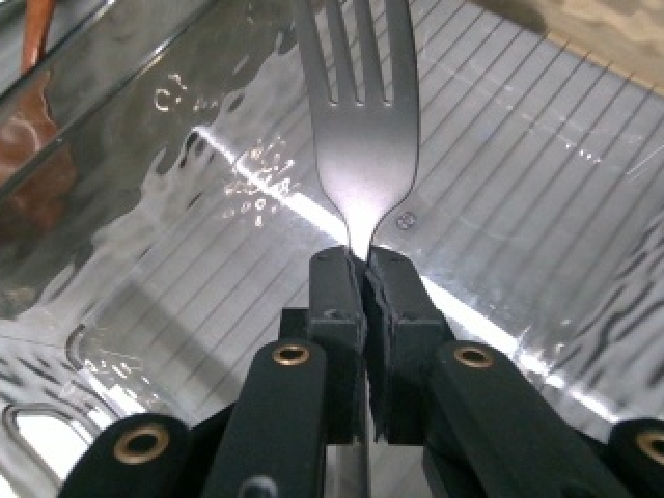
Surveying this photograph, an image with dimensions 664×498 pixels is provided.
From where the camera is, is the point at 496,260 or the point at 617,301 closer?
the point at 617,301

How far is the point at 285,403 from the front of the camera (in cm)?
5.8

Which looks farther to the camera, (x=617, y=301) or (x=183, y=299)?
(x=183, y=299)

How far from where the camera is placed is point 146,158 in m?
0.152

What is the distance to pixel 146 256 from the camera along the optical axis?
0.604 feet

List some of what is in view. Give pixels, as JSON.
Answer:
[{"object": "metal fork", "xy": [360, 125]}]

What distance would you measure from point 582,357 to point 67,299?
0.609 feet

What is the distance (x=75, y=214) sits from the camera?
141 mm

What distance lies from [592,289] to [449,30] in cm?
13.1

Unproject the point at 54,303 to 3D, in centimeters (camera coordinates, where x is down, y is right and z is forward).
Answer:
(2.1, -10.5, 16.5)

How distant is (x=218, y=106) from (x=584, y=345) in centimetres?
15.6

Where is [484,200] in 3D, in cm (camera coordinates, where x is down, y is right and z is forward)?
(-2.0, 6.1, 18.5)

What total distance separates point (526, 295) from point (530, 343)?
0.058ft

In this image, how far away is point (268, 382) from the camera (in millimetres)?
63

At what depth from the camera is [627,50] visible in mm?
195

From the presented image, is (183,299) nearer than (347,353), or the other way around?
(347,353)

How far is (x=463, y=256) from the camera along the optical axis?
0.586 ft

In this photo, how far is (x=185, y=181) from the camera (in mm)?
178
